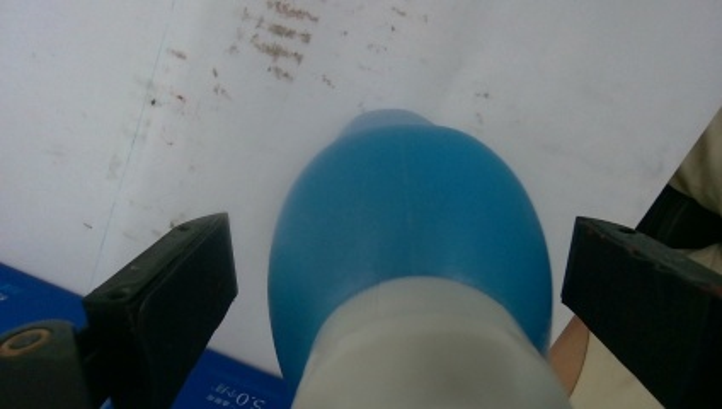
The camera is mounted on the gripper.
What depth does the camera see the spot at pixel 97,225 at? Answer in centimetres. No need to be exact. about 24 centimetres
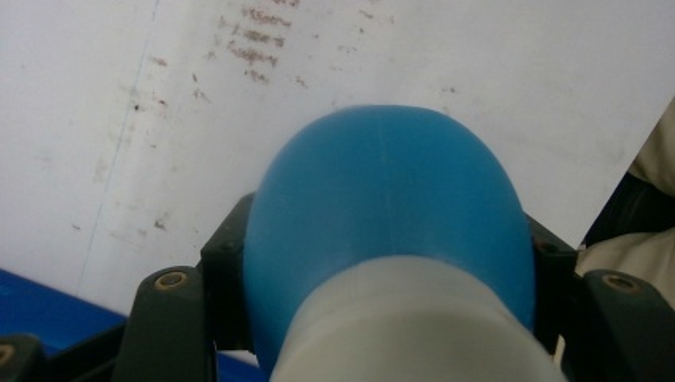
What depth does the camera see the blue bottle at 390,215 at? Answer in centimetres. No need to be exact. about 7 centimetres
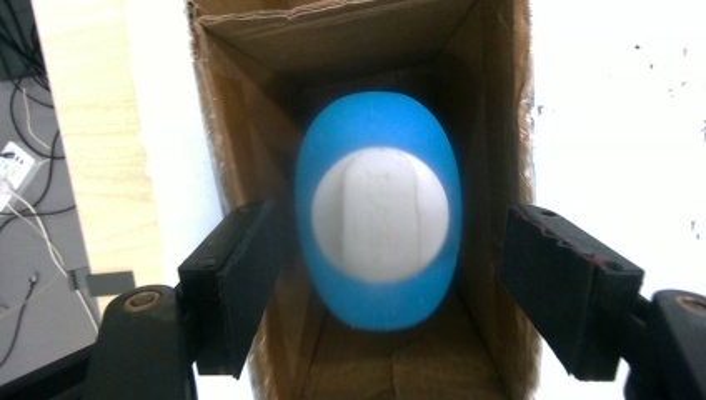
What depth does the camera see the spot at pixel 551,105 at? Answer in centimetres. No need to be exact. about 27 centimetres
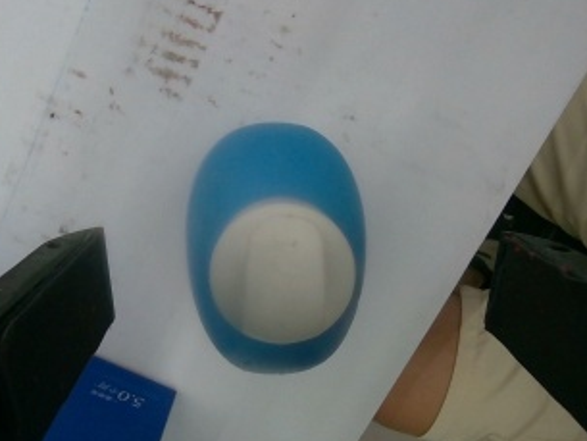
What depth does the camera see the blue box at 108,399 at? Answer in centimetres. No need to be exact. about 26 centimetres
